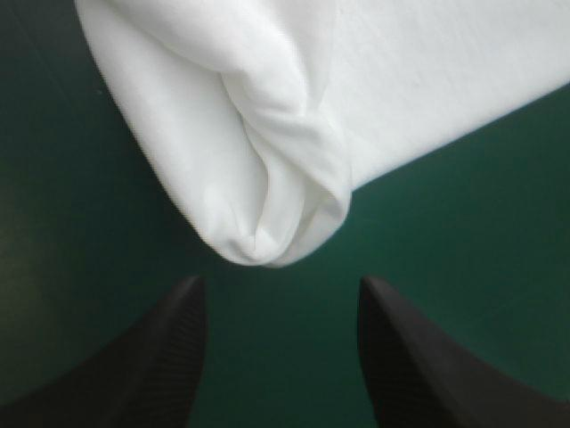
### I need to know which of pixel (493, 373) and pixel (91, 196) is farther from the camera.
pixel (91, 196)

### How far is the T-shirt at pixel (267, 152) from where the picture was taken (cm)?
17.5 cm

### What's the as-the-crow-flies distance from pixel (86, 52) to the T-shirt at pixel (267, 152) (cm)?
7.4 cm

### Depth difference? pixel (541, 96) vs. pixel (412, 366). Measure in cm.
14.1 cm

### Would you say pixel (391, 193) or pixel (86, 52) is farther from the camera?
pixel (391, 193)

### Would you say pixel (166, 73) lies more than 12 cm from where the camera is? Return a boolean.
true

